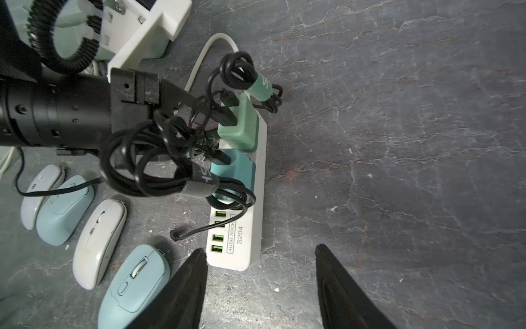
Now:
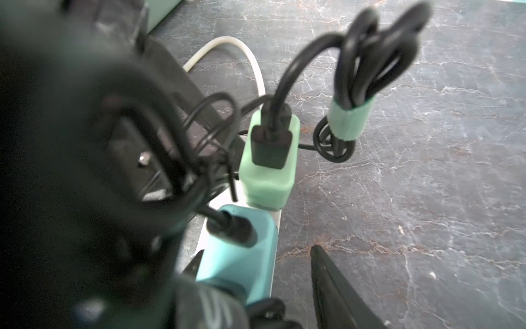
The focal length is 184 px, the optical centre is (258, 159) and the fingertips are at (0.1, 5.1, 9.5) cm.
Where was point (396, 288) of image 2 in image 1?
[343, 187]
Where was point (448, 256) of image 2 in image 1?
[383, 162]
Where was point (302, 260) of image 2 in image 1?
[282, 181]
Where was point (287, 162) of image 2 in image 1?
[239, 121]
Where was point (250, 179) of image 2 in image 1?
[222, 134]
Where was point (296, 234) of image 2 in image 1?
[278, 166]
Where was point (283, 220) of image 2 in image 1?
[270, 159]
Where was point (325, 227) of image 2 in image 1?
[297, 159]
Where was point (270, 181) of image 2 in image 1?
[232, 133]
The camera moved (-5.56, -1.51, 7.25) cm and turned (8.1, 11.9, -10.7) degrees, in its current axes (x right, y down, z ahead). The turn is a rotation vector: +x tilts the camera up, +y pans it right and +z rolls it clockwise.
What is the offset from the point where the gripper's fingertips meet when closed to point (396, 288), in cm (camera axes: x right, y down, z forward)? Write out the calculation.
Same point in image 1: (343, 187)
Lens distortion: small
Corrected for the turn = (343, 187) rotated by (-8.1, -11.9, 10.7) degrees = (294, 223)
Disparity in x = 294 - 396 = -102 px
Pixels from centre = 294 - 258 = 36 px
Depth = (focal length · move right - pixels from centre · move ahead) / disparity = (184 · (-5.56) - 36 · 7.25) / (-102) = (-1023.04 - 261) / (-102) = -1284.04 / (-102) = 12.6 cm
Right of the camera ≈ 9.5 cm
Down from the camera ≈ 8.3 cm
Offset = (right, down, depth) - fingertips = (9.5, 8.3, 12.6) - (0.1, 5.1, 9.5) = (9.4, 3.2, 3.1) cm
Between the fingers? no
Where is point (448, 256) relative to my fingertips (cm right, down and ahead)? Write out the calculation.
Same point in image 1: (383, 162)
Lens distortion: small
Corrected for the turn = (383, 162) rotated by (-8.1, -11.9, 10.7) degrees = (331, 204)
Disparity in x = 331 - 448 = -117 px
Pixels from centre = 331 - 258 = 73 px
Depth = (focal length · move right - pixels from centre · move ahead) / disparity = (184 · (-5.56) - 73 · 7.25) / (-117) = (-1023.04 - 529.25) / (-117) = -1552.29 / (-117) = 13.3 cm
Right of the camera ≈ 13.7 cm
Down from the camera ≈ 6.5 cm
Offset = (right, down, depth) - fingertips = (13.7, 6.5, 13.3) - (0.1, 5.1, 9.5) = (13.6, 1.4, 3.8) cm
Between the fingers? no
